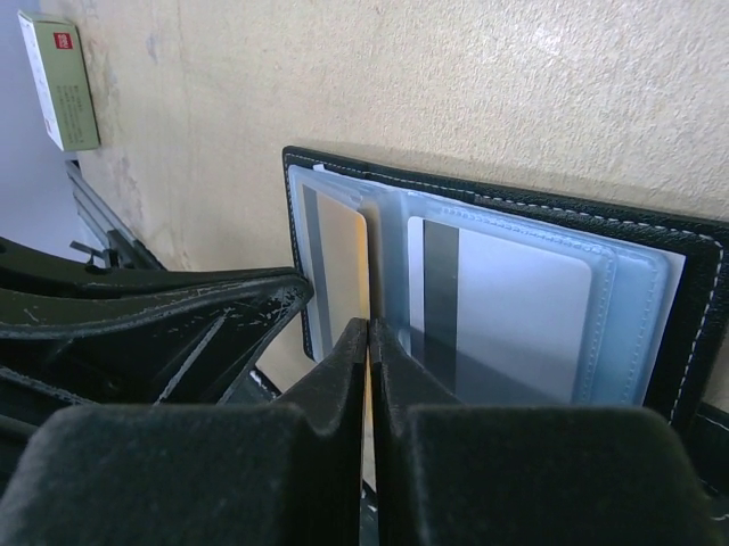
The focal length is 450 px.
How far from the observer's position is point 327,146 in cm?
17.2

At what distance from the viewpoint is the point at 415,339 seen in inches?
5.75

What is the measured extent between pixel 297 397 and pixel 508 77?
0.296 ft

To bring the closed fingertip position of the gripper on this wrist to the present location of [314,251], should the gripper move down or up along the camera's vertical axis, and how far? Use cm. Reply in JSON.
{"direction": "up", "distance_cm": 2.7}

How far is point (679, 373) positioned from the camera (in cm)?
9.3

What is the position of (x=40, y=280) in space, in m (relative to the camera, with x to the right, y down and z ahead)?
(-0.115, 0.000, 0.154)

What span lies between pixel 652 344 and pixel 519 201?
4.3cm

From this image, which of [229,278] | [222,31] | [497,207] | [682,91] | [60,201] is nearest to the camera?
[682,91]

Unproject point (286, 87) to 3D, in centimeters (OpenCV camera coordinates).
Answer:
(-3.5, -7.8, 18.2)

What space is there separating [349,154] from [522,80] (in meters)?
0.072

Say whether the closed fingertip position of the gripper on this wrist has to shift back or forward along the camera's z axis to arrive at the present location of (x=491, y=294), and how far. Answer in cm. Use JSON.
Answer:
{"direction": "back", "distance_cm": 3.1}

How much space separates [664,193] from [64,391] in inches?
7.11

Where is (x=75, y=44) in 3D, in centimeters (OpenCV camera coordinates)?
(-26.4, -20.9, 39.4)

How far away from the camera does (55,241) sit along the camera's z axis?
639 millimetres

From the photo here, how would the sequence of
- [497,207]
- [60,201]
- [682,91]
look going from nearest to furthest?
[682,91] → [497,207] → [60,201]

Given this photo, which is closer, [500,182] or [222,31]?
[500,182]

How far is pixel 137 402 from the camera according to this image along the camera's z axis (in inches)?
6.63

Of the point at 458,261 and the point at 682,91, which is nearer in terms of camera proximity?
the point at 682,91

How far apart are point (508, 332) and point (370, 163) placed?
7.4cm

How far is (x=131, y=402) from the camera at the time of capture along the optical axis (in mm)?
167

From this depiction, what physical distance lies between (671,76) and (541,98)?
2.7 cm

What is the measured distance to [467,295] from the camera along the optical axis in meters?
0.124

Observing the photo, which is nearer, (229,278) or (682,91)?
(682,91)

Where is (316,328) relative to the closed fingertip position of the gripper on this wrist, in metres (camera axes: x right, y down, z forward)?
(-0.024, 0.006, 0.050)

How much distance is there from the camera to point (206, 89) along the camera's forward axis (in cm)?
23.5

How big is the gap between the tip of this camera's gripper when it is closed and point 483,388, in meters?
0.042

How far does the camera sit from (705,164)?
8.5cm
